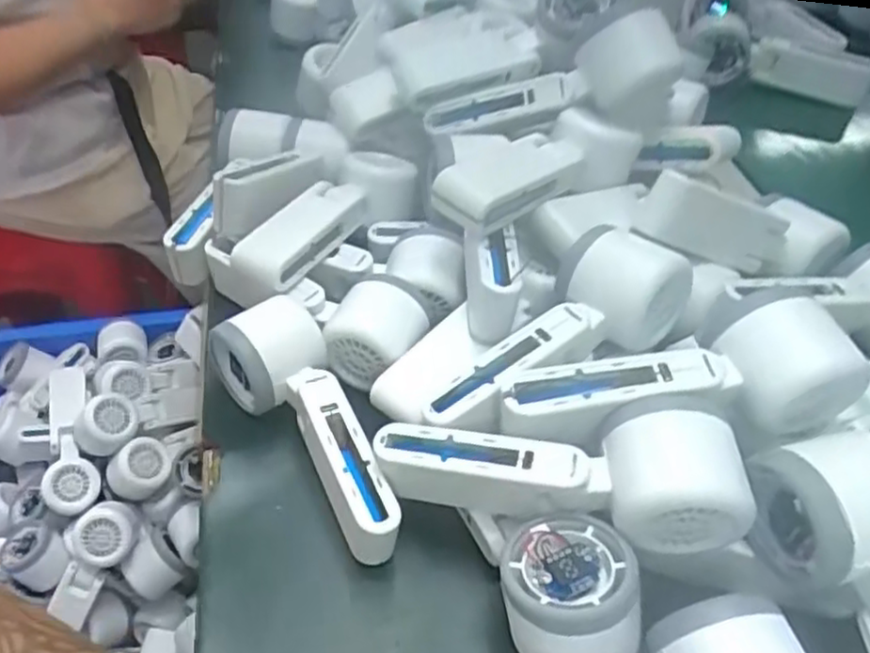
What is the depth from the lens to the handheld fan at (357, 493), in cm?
40.8
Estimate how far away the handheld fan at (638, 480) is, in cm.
34.8
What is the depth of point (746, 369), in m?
0.33
